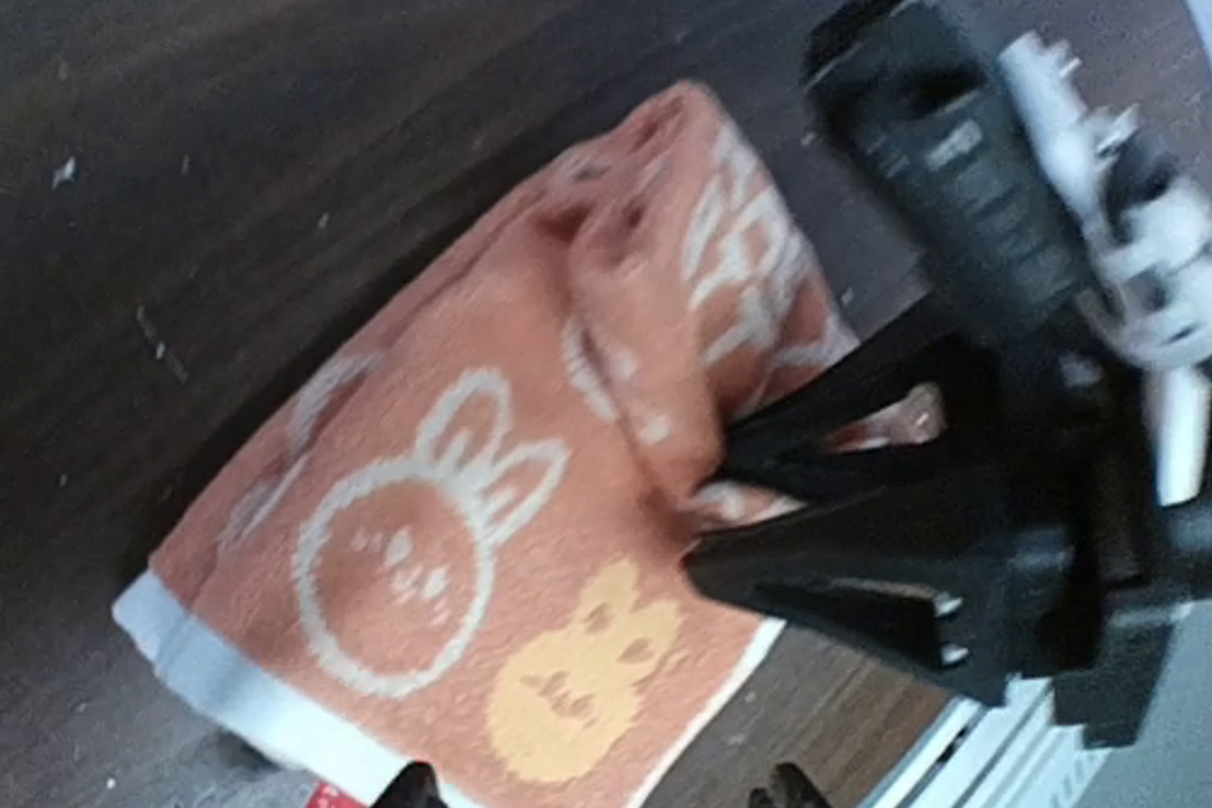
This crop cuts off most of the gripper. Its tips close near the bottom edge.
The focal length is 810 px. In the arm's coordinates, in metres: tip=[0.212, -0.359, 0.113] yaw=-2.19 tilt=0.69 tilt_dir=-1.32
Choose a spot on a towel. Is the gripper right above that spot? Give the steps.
Towel: at (429, 569)
Going straight down, the gripper lands at: (430, 663)
Offset right in the picture: about -0.001 m
Offset up in the picture: about 0.022 m
Picture right, in the arm's axes = (cos(yaw), sin(yaw)) = (cos(-2.19), sin(-2.19)) = (-0.580, -0.814)
Picture up, in the arm's axes = (-sin(yaw), cos(yaw)) = (0.814, -0.580)
Move = offset right * picture right + offset up * picture up = -0.001 * (-0.580, -0.814) + 0.022 * (0.814, -0.580) = (0.018, -0.012) m
New position = tip + move = (0.212, -0.359) + (0.018, -0.012) = (0.230, -0.371) m
Distance to move = sqrt(0.018^2 + (-0.012)^2) = 0.022 m
Lined up (within 0.02 m)? 0.022 >= 0.02, so no
